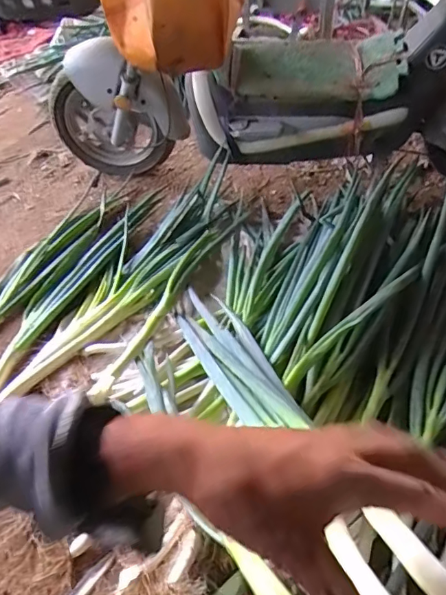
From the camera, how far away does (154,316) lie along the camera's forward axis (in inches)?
37.65

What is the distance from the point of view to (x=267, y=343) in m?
0.832

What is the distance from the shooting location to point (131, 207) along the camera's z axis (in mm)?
1206

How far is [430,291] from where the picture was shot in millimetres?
928

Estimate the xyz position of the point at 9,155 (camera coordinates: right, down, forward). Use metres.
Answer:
(-0.676, -0.451, 1.481)

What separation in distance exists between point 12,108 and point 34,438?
1712mm

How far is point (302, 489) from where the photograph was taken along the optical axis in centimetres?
25.5

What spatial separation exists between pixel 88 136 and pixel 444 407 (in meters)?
1.112

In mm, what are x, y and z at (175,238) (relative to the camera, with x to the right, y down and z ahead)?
(-113, -139, 1134)

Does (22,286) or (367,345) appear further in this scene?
(22,286)

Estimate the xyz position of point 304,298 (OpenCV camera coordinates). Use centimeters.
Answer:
(14.3, 0.1, 86.7)

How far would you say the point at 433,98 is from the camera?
1.124 meters

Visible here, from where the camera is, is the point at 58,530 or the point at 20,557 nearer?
the point at 58,530

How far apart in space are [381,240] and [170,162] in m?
0.741

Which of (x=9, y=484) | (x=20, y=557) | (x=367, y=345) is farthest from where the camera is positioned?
(x=367, y=345)

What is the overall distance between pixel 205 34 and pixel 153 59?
15.0cm

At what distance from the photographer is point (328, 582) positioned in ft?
0.832

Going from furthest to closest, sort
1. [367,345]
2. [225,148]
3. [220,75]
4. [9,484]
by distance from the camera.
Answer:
[225,148], [220,75], [367,345], [9,484]

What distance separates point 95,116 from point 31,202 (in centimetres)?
30.3

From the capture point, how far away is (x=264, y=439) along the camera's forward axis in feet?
0.903

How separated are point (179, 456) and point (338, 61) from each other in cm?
116.5

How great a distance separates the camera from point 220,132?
1.143m
